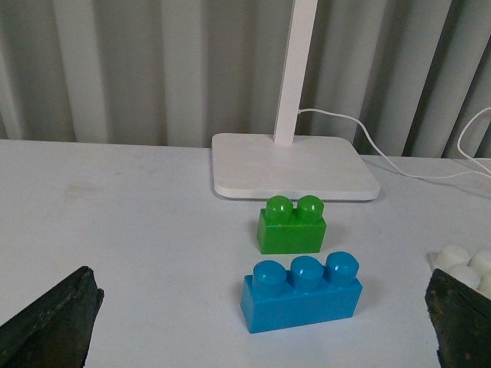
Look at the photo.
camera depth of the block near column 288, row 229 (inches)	16
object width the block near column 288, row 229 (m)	0.07
